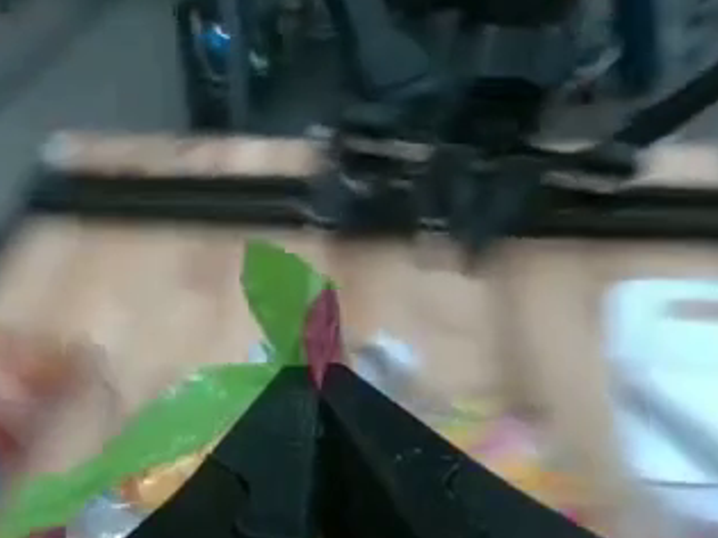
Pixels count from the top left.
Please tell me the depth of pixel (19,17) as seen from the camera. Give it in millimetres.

It's roughly 3943 mm from the lens.

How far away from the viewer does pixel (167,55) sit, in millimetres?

It's 3434 mm away.

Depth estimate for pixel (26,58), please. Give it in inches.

134.6 in, roughly.

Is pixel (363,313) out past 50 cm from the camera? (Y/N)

Y.

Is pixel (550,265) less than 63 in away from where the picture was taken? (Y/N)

Y.

